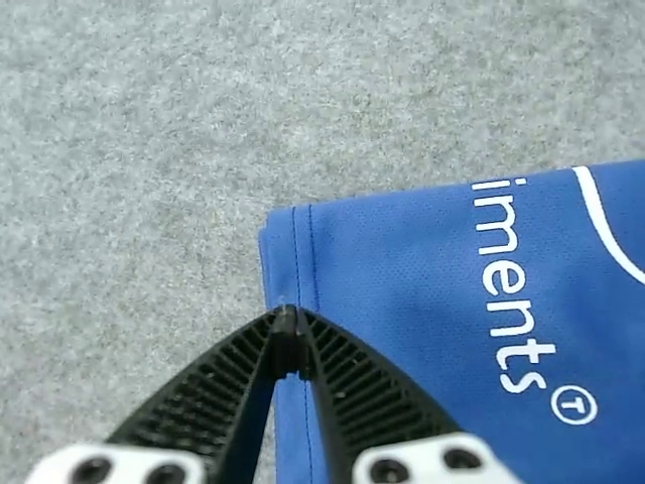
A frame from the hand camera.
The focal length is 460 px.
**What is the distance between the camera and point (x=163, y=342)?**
From where the picture was taken, point (x=163, y=342) is about 7.5 inches away.

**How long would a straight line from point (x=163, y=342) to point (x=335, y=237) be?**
The direct distance between point (x=163, y=342) and point (x=335, y=237) works out to 3.3 inches.

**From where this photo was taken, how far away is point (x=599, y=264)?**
Point (x=599, y=264) has a depth from the camera of 5.9 inches.

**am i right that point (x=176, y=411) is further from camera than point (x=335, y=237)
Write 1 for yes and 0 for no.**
0

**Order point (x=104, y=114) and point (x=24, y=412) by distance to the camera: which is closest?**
In the depth comparison of point (x=104, y=114) and point (x=24, y=412), the closer one is point (x=24, y=412).

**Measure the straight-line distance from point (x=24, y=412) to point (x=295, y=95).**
The 3D distance between point (x=24, y=412) and point (x=295, y=95) comes to 7.1 inches.

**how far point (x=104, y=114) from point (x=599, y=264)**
Taking depth into account, point (x=104, y=114) and point (x=599, y=264) are 8.8 inches apart.

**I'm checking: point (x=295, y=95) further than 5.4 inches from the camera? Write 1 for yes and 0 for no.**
1

